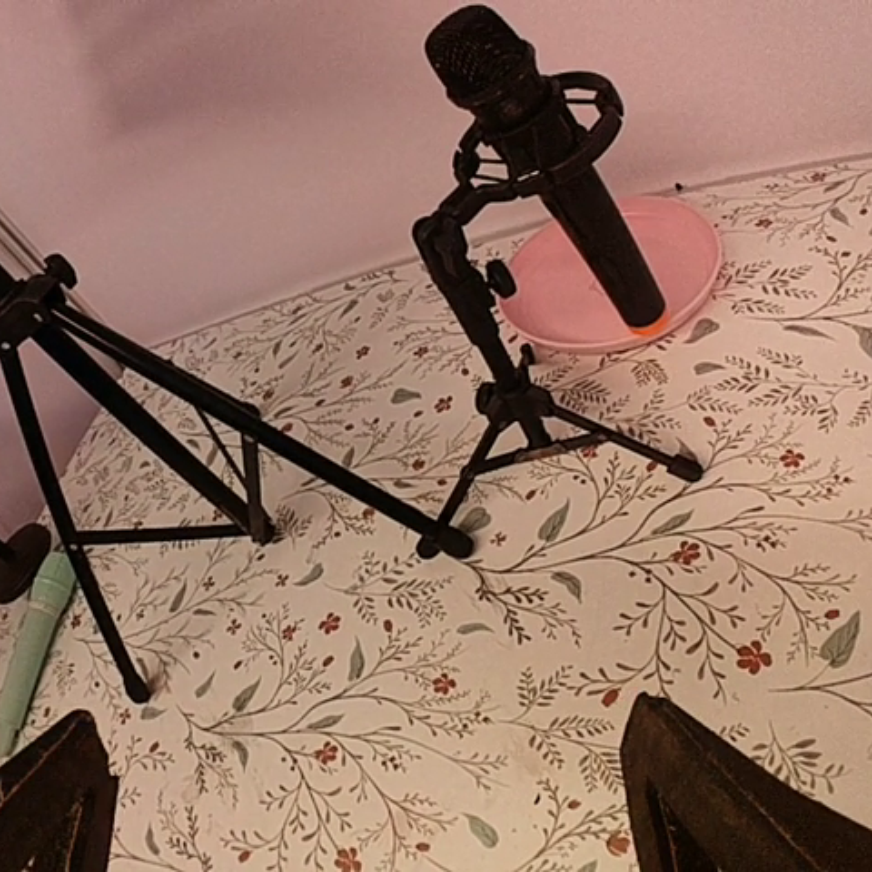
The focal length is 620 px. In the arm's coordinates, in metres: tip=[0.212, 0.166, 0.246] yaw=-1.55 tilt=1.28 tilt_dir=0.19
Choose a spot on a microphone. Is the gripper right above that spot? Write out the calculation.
Microphone: pixel (485, 68)
Where the gripper would land: (615, 842)
Error right in the image: about 0.077 m (measured in the arm's xy plane; from this camera angle, the point appears left of the landing spot)
Error up in the image: about 0.263 m
Image right, in the arm's axes = (cos(yaw), sin(yaw)) = (cos(-1.55), sin(-1.55)) = (0.021, -1.000)
Image up, in the arm's axes = (-sin(yaw), cos(yaw)) = (1.000, 0.021)
Move = error right * image right + error up * image up = 0.077 * (0.021, -1.000) + 0.263 * (1.000, 0.021) = (0.265, -0.071) m
New position = tip + move = (0.212, 0.166) + (0.265, -0.071) = (0.477, 0.095) m
Length of the move = sqrt(0.265^2 + (-0.071)^2) = 0.274 m
Lined up (within 0.02 m)? 0.274 >= 0.02, so no
